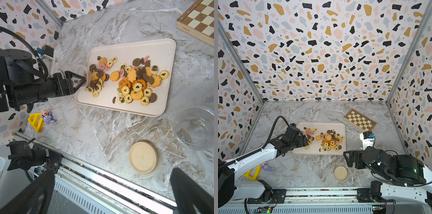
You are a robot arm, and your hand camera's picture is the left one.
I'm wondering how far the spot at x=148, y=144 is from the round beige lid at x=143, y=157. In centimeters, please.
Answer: 3.5 cm
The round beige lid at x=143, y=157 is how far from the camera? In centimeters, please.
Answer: 33.6 cm
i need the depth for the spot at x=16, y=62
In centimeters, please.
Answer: 26.8 cm
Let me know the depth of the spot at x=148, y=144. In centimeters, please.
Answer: 33.9 cm
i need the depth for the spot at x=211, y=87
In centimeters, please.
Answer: 31.5 cm
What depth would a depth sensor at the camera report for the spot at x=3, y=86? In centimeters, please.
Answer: 28.1 cm
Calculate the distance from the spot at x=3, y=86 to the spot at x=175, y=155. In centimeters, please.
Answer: 45.1 cm
